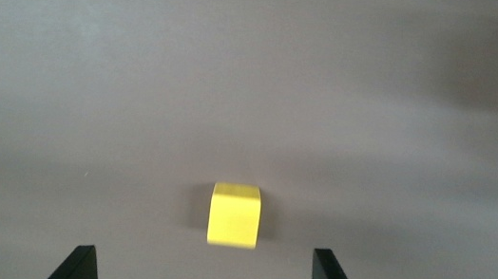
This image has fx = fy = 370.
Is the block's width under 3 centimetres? No.
